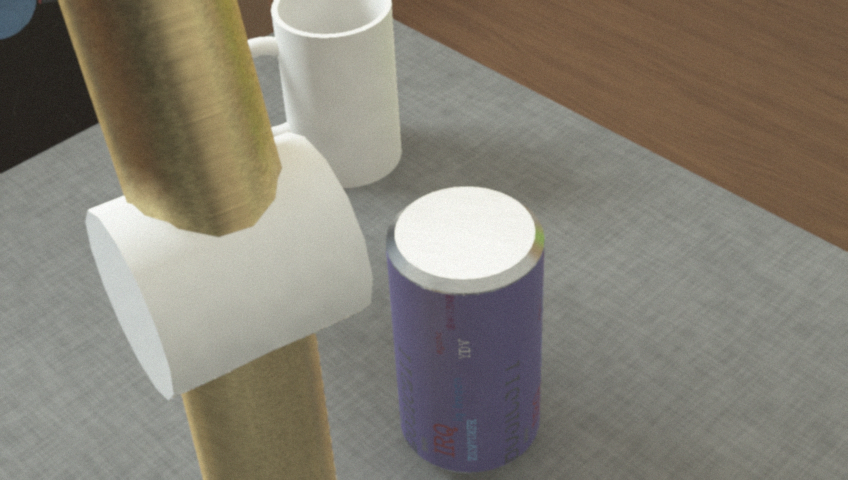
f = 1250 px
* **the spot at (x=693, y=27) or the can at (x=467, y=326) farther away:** the spot at (x=693, y=27)
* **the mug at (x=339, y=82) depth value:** 27.1 inches
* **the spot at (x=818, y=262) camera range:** 26.5 inches
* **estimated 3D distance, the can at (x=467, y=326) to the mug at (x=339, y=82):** 8.9 inches
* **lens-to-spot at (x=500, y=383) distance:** 21.1 inches
